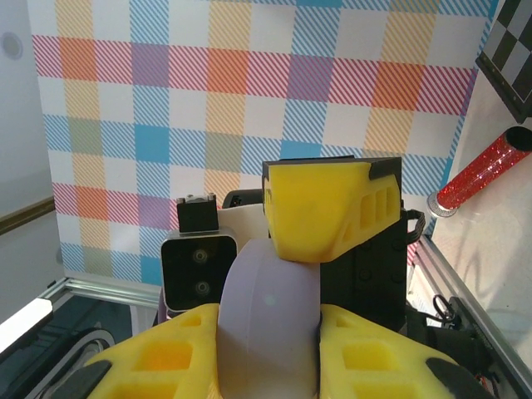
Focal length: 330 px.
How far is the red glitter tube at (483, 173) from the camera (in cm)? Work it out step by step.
Physical size ~ 4.0 cm
Endpoints: (472, 160), (490, 182)
Size in pixels = sqrt((490 - 472)**2 + (182 - 160)**2) = 28 px
Depth = focal length * physical size / size in pixels = 330 * 4.0 / 28 = 47.1 cm
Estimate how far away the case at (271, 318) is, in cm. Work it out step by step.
Physical size ~ 2.5 cm
Endpoints: (219, 318), (319, 318)
Size in pixels = 319 - 219 = 100 px
Depth = focal length * physical size / size in pixels = 330 * 2.5 / 100 = 8.2 cm
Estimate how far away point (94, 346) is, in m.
3.172
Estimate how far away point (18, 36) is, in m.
1.825
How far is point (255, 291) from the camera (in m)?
0.084
